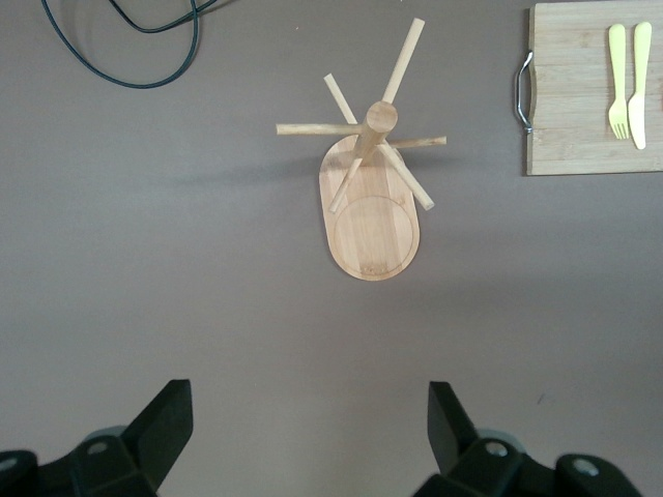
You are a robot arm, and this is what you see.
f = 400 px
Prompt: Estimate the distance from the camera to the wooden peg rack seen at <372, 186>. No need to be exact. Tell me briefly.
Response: 59cm or so.

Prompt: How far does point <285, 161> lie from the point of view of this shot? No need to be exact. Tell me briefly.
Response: Roughly 60cm.

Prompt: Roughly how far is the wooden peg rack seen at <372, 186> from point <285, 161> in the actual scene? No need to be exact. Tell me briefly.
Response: About 13cm apart.

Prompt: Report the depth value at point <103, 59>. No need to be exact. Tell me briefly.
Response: Depth: 58cm.

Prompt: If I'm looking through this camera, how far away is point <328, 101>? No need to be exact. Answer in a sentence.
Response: It's about 59cm away.

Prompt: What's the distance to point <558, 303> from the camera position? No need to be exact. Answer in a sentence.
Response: I'd estimate 63cm.

